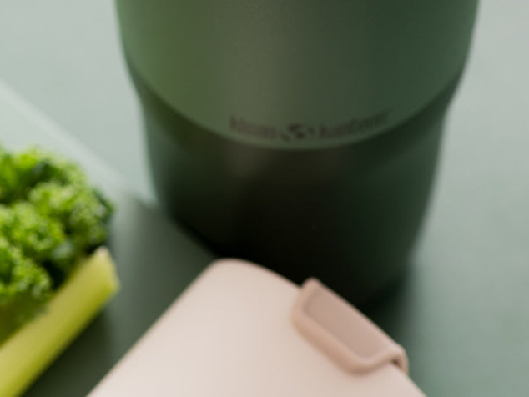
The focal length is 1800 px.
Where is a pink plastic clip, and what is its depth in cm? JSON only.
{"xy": [343, 330], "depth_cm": 44.7}
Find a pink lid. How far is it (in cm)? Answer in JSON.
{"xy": [259, 344], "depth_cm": 45.0}
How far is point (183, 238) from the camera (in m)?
0.520
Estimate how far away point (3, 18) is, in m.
0.676
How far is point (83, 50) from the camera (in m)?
0.667
